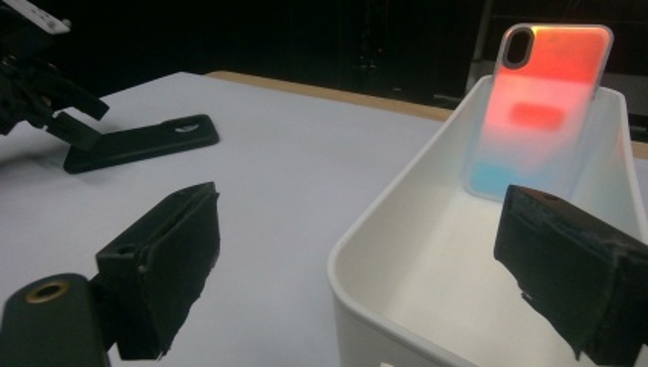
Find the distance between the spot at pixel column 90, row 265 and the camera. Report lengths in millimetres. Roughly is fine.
The z-distance from the camera to the spot at pixel column 90, row 265 is 246 millimetres.
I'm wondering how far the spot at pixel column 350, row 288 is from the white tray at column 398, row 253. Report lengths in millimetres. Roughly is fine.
The distance from the white tray at column 398, row 253 to the spot at pixel column 350, row 288 is 59 millimetres.
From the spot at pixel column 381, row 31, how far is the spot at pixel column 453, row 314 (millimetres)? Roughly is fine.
The distance from the spot at pixel column 381, row 31 to the spot at pixel column 453, row 314 is 2030 millimetres.
